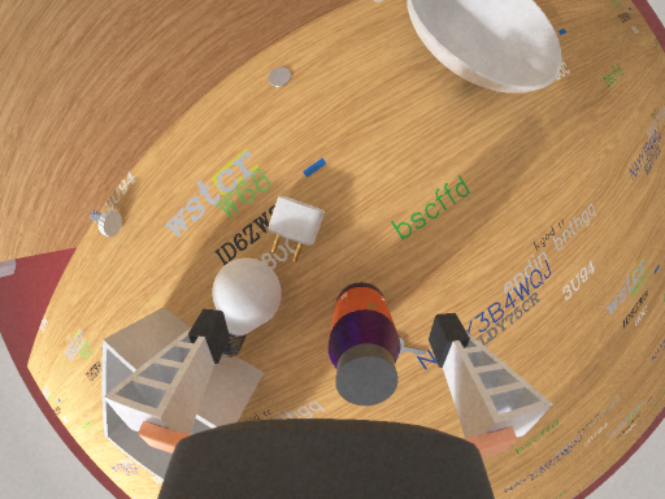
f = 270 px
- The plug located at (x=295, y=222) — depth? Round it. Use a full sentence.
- The range from the camera to the plug located at (x=295, y=222) is 0.20 m.
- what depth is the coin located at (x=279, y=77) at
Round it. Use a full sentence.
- The camera sees the coin located at (x=279, y=77) at a depth of 0.20 m.
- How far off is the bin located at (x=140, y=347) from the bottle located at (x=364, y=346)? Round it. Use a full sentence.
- The distance of the bottle located at (x=364, y=346) from the bin located at (x=140, y=347) is about 0.19 m.
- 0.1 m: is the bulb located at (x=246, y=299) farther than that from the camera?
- yes
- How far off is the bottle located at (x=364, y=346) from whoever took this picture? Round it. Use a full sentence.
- From the viewpoint of this photo, the bottle located at (x=364, y=346) is 0.12 m away.
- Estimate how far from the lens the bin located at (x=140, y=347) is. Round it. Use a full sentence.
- The bin located at (x=140, y=347) is at a depth of 0.18 m.
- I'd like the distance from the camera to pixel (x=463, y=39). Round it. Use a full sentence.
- Relative to the camera, pixel (x=463, y=39) sits at a depth of 0.18 m.
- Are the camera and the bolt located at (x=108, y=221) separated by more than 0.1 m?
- yes
